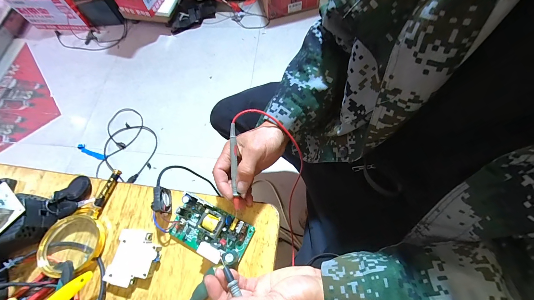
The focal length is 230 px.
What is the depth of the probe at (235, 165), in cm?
33.3
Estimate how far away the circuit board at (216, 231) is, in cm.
34.5
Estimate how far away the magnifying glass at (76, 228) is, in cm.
36.8
